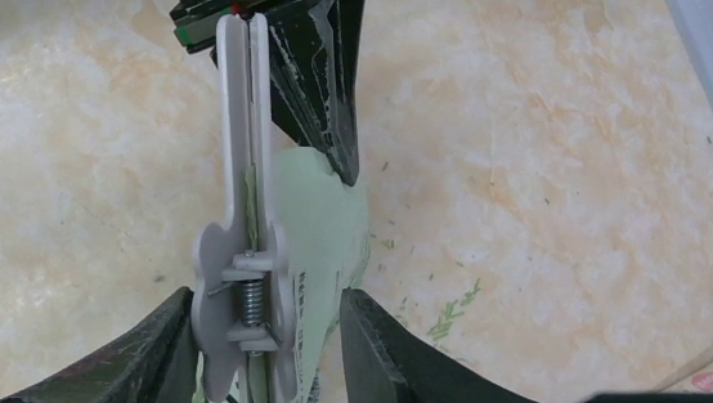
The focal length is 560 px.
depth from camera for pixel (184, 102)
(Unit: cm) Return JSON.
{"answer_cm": 42.8}
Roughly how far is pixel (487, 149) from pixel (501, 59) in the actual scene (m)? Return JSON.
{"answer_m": 0.083}
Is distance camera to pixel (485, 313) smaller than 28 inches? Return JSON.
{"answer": true}
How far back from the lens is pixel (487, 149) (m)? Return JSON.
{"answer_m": 0.506}
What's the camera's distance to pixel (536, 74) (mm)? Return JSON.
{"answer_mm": 529}
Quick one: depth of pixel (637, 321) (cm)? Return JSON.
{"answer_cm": 53.8}
